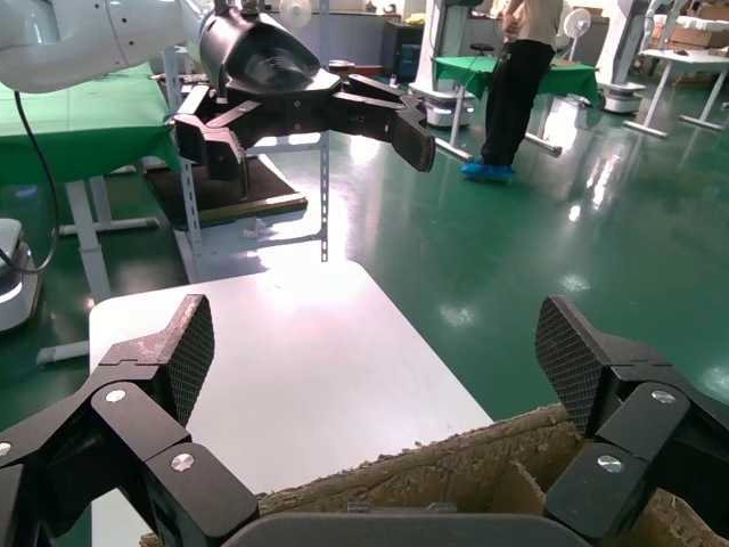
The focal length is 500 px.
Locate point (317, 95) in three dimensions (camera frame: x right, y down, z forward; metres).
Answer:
(-0.031, -0.116, 0.324)

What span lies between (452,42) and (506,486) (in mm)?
4696

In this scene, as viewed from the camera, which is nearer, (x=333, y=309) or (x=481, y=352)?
(x=333, y=309)

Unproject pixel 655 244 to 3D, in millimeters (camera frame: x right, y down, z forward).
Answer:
(1695, -170, 2962)

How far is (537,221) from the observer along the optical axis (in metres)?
3.109

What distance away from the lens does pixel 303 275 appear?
1.117 meters

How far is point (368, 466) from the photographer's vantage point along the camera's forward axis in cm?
38.4

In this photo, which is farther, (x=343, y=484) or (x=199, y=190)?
(x=199, y=190)

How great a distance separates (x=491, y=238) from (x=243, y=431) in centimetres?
234.1

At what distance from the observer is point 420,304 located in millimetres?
2263

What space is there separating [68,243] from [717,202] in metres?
4.136

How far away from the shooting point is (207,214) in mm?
1773

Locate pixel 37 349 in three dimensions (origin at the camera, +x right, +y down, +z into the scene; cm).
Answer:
(-117.2, 27.1, 171.1)

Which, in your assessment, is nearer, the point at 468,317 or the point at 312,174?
the point at 468,317

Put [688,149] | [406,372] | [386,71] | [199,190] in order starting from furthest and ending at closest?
1. [386,71]
2. [688,149]
3. [199,190]
4. [406,372]

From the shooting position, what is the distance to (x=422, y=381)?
88.0 cm

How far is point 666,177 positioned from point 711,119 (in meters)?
2.508

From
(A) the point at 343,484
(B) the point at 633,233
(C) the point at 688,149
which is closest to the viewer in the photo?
(A) the point at 343,484

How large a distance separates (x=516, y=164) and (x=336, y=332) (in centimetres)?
340.6

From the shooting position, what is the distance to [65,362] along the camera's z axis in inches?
65.42

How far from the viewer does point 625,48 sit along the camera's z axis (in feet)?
18.863

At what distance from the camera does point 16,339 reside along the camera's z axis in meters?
1.750

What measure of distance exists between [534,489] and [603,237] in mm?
2882
